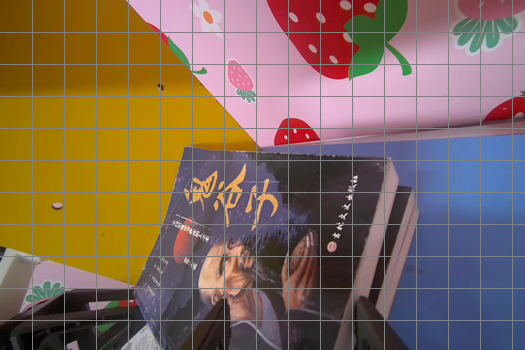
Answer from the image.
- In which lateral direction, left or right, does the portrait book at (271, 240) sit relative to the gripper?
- left
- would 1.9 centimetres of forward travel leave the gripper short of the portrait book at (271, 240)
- yes
